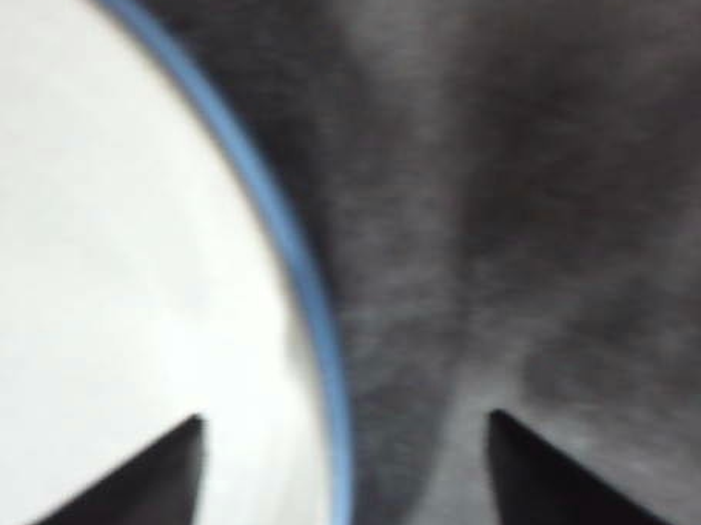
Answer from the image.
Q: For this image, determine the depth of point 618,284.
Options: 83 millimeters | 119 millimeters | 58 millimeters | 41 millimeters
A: 119 millimeters
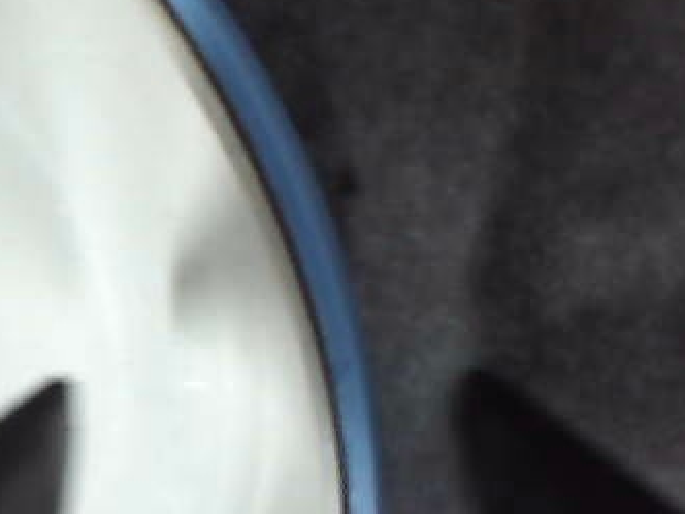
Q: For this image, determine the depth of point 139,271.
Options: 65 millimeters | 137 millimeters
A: 137 millimeters
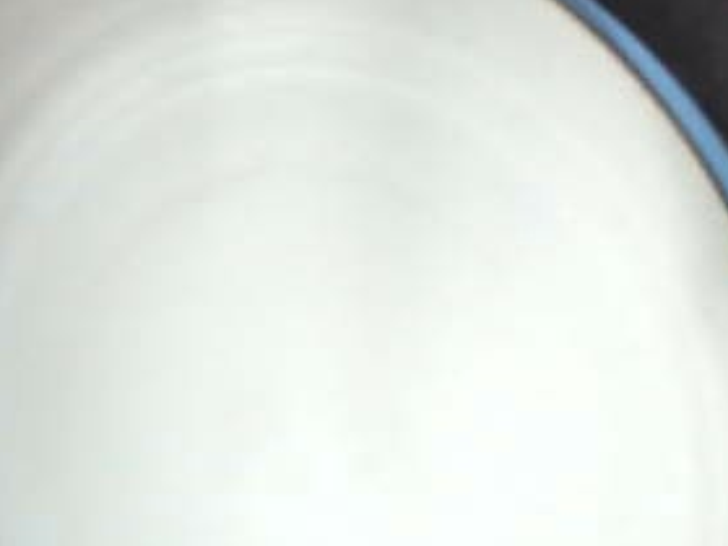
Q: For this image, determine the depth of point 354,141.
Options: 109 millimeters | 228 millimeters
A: 228 millimeters
